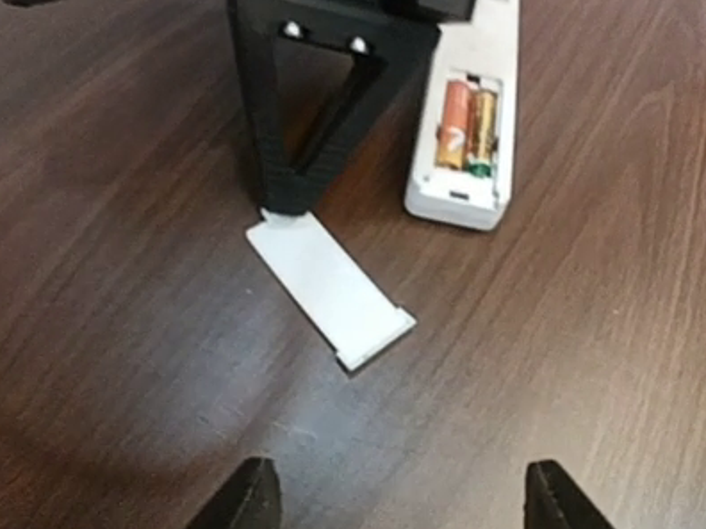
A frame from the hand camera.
[request] How distant is the battery at 457,107 from the gripper fingertips? Use a full sentence.
[reply] The battery at 457,107 sits 157 millimeters from the gripper's fingertips.
